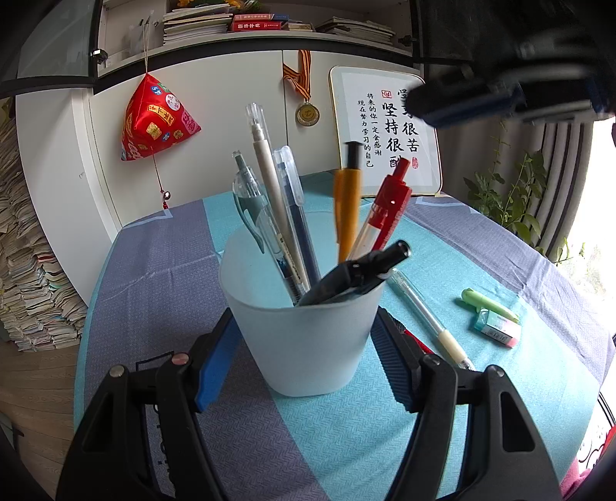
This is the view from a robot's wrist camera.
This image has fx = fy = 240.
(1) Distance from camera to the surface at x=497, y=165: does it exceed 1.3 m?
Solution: no
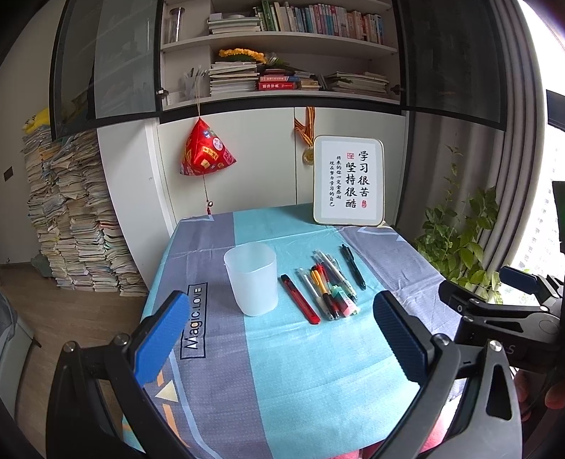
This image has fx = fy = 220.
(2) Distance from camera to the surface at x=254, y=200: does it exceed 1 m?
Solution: no
